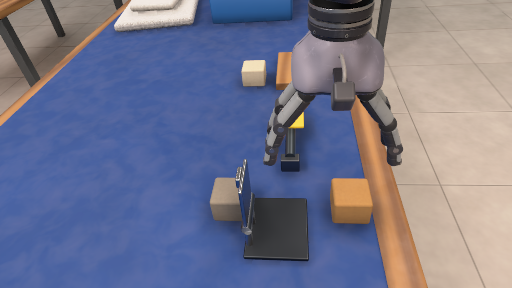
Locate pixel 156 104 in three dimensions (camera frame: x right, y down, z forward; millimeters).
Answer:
(-258, -103, 891)

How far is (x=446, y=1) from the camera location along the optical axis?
347.0cm

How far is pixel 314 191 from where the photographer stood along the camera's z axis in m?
0.622

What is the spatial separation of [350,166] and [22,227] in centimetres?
61.1

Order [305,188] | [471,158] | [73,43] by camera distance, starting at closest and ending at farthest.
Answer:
1. [305,188]
2. [471,158]
3. [73,43]

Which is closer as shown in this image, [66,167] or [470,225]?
[66,167]

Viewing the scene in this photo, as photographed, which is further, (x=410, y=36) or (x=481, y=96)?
(x=410, y=36)

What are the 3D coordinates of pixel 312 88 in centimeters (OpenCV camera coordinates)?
(5.6, -5.5, 33.9)

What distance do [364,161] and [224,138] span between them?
0.300 meters

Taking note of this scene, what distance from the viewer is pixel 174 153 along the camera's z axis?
73.5cm

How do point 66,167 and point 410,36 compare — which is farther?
point 410,36

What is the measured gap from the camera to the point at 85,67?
3.586ft

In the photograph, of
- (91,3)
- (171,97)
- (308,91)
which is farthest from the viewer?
(91,3)

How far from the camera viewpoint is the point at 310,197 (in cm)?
61.2

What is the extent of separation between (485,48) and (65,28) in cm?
405.5

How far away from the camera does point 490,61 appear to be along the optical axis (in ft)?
8.212

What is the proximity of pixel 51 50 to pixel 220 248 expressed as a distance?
3538 millimetres

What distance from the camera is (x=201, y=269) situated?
20.54 inches

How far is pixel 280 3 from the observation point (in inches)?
47.94

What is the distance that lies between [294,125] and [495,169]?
4.950ft

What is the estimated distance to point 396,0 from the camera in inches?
141.91

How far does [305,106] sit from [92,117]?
689 mm

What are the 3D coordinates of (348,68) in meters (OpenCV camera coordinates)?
(0.086, -0.071, 0.321)
